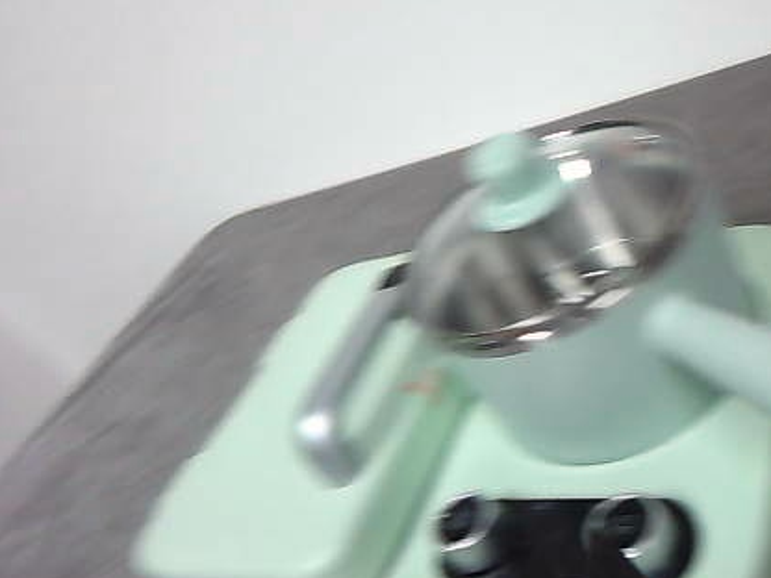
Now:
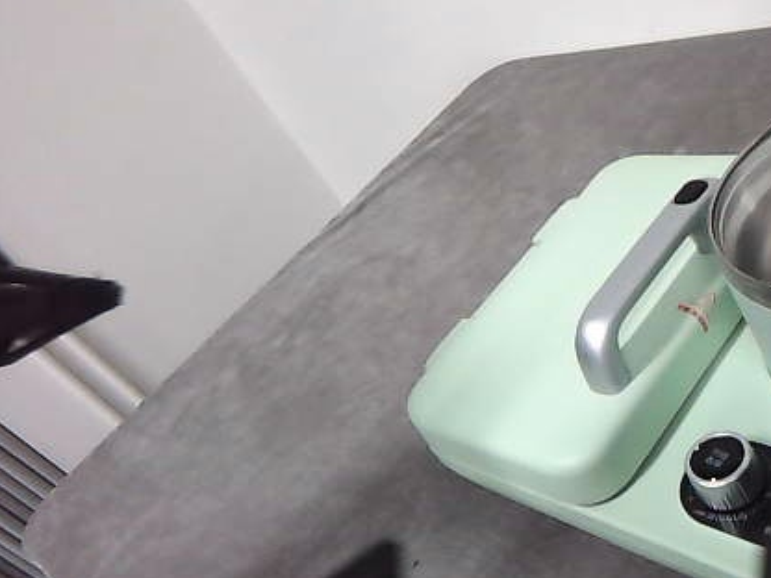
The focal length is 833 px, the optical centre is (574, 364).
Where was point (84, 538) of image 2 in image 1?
out of view
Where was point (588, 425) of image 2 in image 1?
[328, 523]
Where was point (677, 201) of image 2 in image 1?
[378, 287]
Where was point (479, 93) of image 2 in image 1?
[210, 246]
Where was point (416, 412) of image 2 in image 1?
[149, 563]
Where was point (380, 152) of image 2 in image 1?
[120, 329]
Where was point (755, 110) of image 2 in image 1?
hidden
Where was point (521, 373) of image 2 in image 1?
[258, 491]
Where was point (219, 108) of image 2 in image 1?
out of view
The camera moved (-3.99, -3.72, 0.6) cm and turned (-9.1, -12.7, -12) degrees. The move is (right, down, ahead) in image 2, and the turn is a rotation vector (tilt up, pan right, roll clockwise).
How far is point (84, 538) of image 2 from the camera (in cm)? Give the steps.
Same point in image 1: out of view, so can't triangulate
Depth by eye ≈ 74.4 cm
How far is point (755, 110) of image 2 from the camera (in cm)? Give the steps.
Same point in image 1: hidden, so can't triangulate
Depth by eye ≈ 73.7 cm
